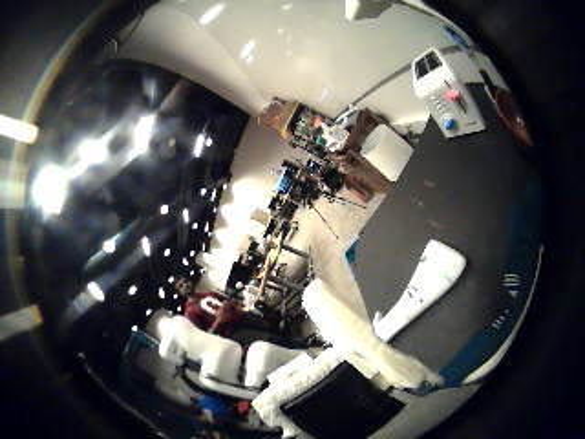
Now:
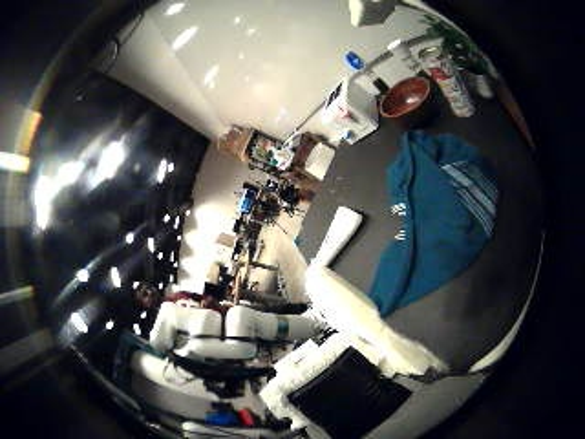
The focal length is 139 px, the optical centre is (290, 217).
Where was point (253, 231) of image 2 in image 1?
[288, 211]
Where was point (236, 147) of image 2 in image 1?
[278, 122]
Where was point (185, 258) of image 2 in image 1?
[219, 229]
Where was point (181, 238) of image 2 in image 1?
[217, 211]
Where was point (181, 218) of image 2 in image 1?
[218, 192]
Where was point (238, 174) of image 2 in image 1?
[280, 151]
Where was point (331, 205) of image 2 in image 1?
[416, 225]
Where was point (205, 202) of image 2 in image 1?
[244, 176]
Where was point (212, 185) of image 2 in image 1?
[251, 161]
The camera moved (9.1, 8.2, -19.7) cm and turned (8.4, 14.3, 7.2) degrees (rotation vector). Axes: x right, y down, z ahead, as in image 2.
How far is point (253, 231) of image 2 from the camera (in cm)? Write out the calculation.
In image 1: (288, 211)
Lens distortion: small
With the camera's turn undone = (288, 211) rotated by (-8.4, -14.3, -7.2) degrees = (253, 234)
Shift in y = 234 − 231 = 3 px, too small to triangulate
Depth ≈ 574.9 cm
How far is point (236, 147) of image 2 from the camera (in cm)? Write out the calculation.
In image 1: (278, 122)
Lens distortion: too large to triangulate
Depth ≈ 202.0 cm
